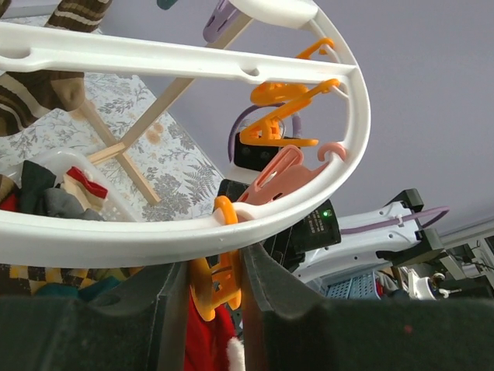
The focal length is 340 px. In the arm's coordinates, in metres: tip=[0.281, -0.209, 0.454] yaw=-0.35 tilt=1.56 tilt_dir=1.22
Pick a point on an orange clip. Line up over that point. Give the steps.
Orange clip: at (223, 274)
Going straight down, the gripper lands at: (216, 232)
Gap right in the image ≈ -0.008 m (measured in the arm's xy plane; from this camera angle, the point appears right of the landing spot)
Gap up in the image ≈ -0.027 m
Image right, in the arm's axes = (cos(yaw), sin(yaw)) = (cos(-0.35), sin(-0.35)) = (0.939, -0.343)
Image up, in the arm's axes = (-sin(yaw), cos(yaw)) = (0.343, 0.939)
Move = gap right × image right + gap up × image up = -0.008 × (0.939, -0.343) + (-0.027) × (0.343, 0.939) = (-0.017, -0.023) m
New position = tip + move = (0.281, -0.209) + (-0.017, -0.023) = (0.264, -0.232) m
Length of the move = √((-0.017)² + (-0.023)²) = 0.029 m
Lined up to begin with (within 0.02 m)? 0.029 ≥ 0.02, so no
